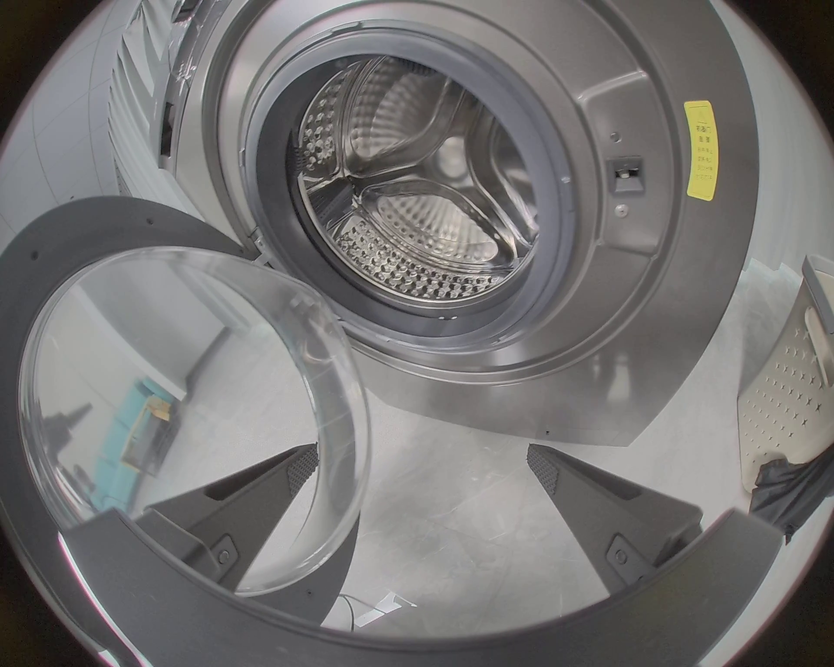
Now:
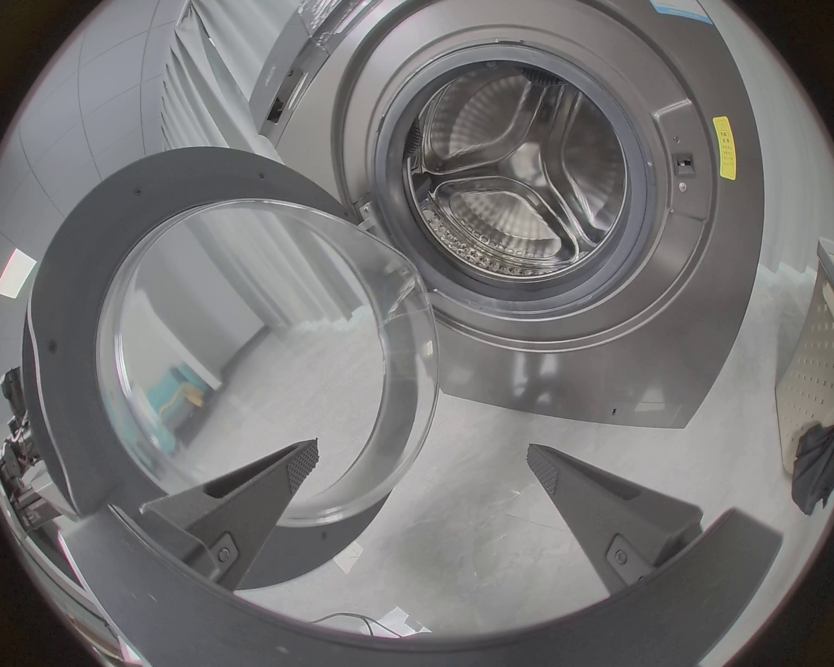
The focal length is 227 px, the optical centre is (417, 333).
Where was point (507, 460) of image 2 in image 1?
[445, 474]
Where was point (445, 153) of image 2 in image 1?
[367, 153]
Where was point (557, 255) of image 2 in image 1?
[494, 260]
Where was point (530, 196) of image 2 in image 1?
[458, 200]
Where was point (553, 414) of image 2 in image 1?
[490, 428]
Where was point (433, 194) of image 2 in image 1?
[359, 199]
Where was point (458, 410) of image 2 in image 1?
[400, 421]
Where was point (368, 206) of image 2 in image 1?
[261, 239]
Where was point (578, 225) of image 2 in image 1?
[515, 228]
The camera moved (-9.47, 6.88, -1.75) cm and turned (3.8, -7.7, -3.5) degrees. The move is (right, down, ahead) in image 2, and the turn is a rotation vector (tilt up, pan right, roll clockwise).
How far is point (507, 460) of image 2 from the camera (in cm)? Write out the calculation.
In image 1: (445, 474)
Lens distortion: too large to triangulate
Estimated depth ≈ 43.3 cm
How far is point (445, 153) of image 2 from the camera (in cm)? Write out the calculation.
In image 1: (367, 153)
Lens distortion: too large to triangulate
Estimated depth ≈ 44.7 cm
